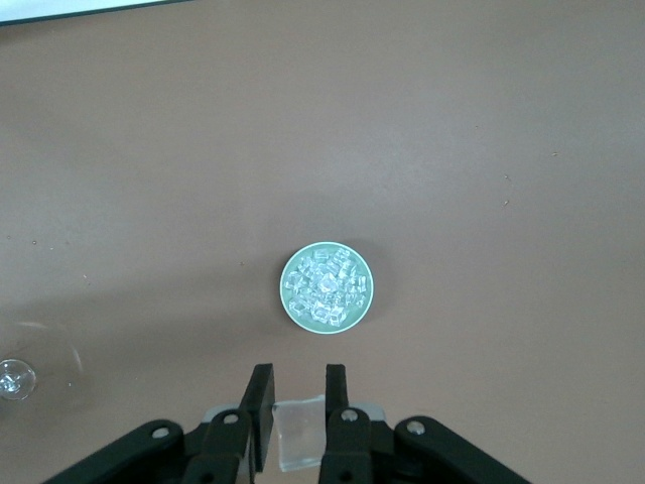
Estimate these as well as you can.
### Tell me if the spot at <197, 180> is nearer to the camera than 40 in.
Yes.

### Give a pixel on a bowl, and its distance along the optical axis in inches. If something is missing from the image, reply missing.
<290, 307>, 22.3 in

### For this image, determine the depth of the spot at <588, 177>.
Around 23.5 in.

